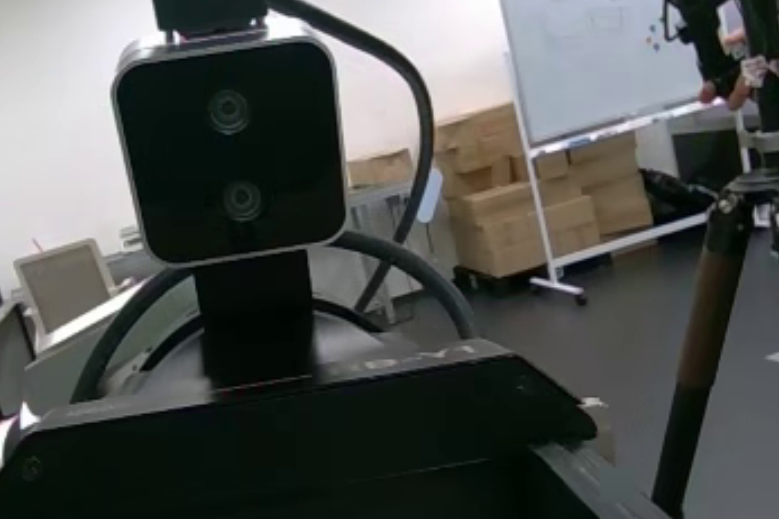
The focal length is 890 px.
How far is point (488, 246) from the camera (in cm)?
485.7
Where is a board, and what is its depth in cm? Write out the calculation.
Position in the image: (593, 37)
Edge pixels: (513, 57), (661, 17)
Apparent size = √((661 − 513)² + (57 − 17)²) = 153 px
Physical size ≈ 77.1 cm
Distance = focal length × physical size / apparent size = 890 × 77.1 / 153 = 448.5 cm
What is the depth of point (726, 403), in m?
2.91
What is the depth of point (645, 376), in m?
3.25
